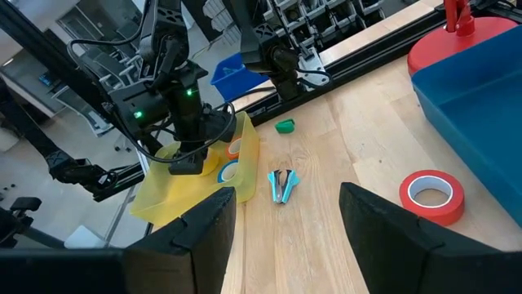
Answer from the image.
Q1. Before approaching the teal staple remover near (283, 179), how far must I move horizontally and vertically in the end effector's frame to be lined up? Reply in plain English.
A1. The sideways and vertical offset from the gripper's axis to the teal staple remover near (283, 179) is 2.5 cm to the right and 15.3 cm down.

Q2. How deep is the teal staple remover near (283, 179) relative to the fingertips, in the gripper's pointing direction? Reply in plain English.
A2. The remaining forward travel before the fingers are even with the teal staple remover near (283, 179) is 30.8 cm.

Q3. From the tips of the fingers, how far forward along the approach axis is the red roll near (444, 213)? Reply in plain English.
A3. The along-axis distance from the fingertips to the red roll near (444, 213) works out to 13.2 cm.

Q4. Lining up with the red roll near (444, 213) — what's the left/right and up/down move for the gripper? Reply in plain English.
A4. Lining up the fingers on the red roll near (444, 213) means moving them 17.6 cm to the right and 10.1 cm down.

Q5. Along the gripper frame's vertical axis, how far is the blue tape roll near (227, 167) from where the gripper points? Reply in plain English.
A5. In the gripper's frame, the vertical correction needed to align with the blue tape roll near (227, 167) is 15.7 cm down.

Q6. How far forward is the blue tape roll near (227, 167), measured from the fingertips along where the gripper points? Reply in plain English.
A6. Measured along the approach axis, the fingertips are short of the blue tape roll near (227, 167) by 36.6 cm.

